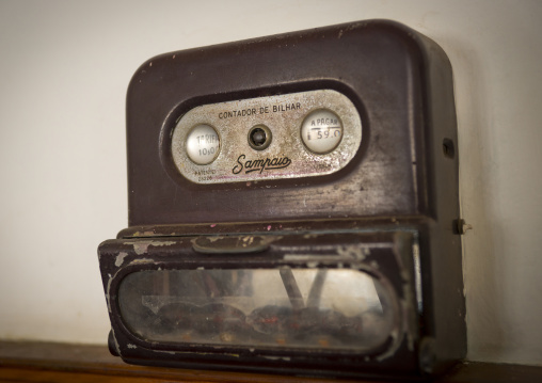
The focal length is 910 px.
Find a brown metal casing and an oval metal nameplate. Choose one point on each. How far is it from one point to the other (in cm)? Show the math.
Brown metal casing: pixel (320, 203), depth ≈ 58.9 cm
Oval metal nameplate: pixel (268, 137), depth ≈ 61.9 cm
Offset in the image plane ≈ 5.6 cm
Depth offset = 61.9 - 58.9 = 3.0 cm
Distance = √(offset in the image plane² + depth offset²) = √(5.6² + 3.0²) = 6.4 cm
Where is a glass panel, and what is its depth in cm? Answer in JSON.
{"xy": [259, 307], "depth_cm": 59.5}
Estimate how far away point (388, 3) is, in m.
0.679
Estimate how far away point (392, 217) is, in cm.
56.6
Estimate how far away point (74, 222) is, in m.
0.798
